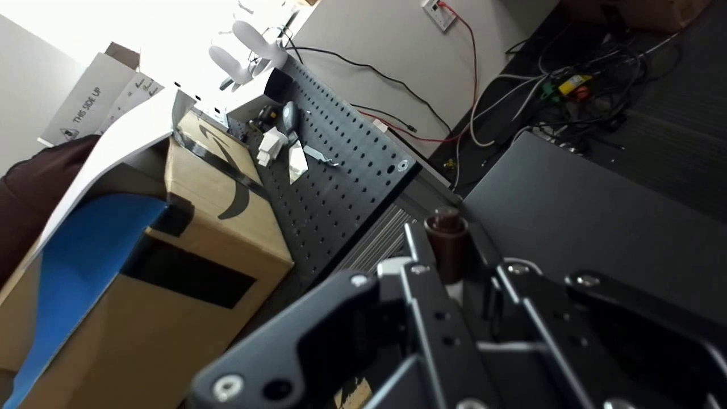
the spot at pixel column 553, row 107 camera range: 1.296m
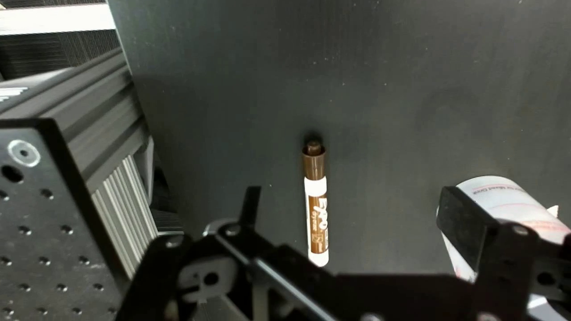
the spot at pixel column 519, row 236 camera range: 0.112m
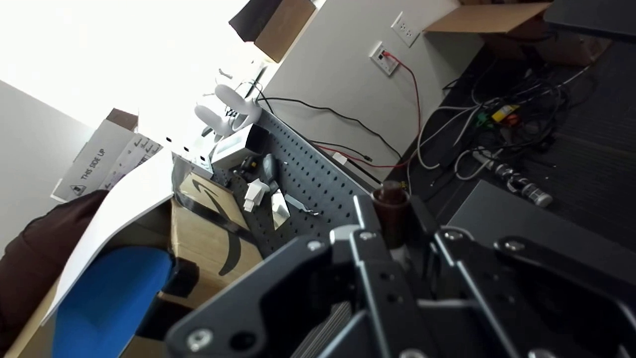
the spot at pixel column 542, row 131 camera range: 1.156m
